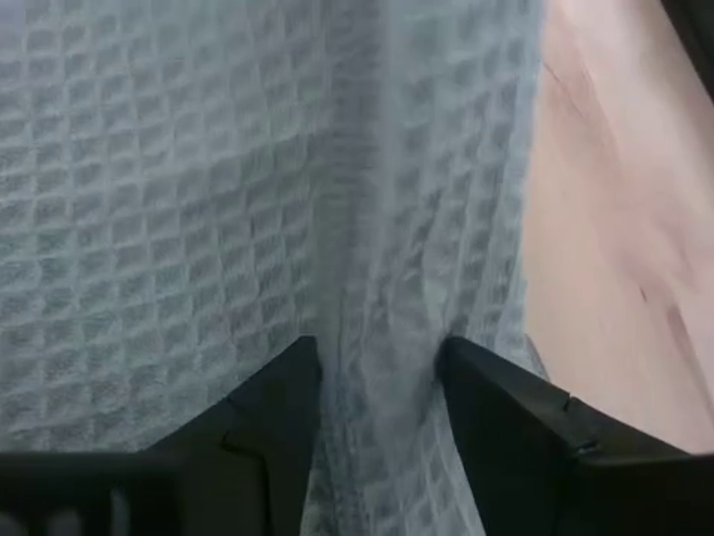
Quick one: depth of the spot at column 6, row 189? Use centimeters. 9.5 centimeters
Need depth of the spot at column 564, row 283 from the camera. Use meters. 0.167 meters
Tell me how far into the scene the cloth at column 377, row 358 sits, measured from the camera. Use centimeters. 10.1 centimeters
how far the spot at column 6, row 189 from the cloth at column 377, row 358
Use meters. 0.084 meters
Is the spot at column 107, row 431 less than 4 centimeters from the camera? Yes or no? no
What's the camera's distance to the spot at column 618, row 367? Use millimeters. 160 millimeters
